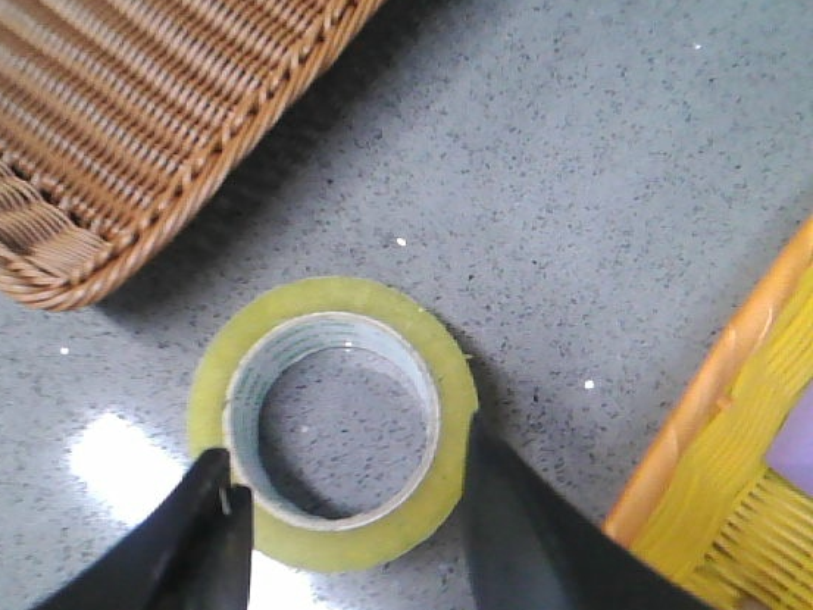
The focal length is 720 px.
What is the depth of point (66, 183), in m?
0.35
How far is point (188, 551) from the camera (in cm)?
8.3
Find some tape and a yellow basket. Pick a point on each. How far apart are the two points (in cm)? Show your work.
Tape: at (305, 318), depth ≈ 28.4 cm
Yellow basket: at (703, 512), depth ≈ 26.5 cm
Offset across the image ≈ 16.1 cm
Depth offset = 28.4 - 26.5 = 1.9 cm
Straight-line distance = √(offset across the image² + depth offset²) = √(16.1² + 1.9²) = 16.2 cm
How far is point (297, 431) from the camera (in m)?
0.32
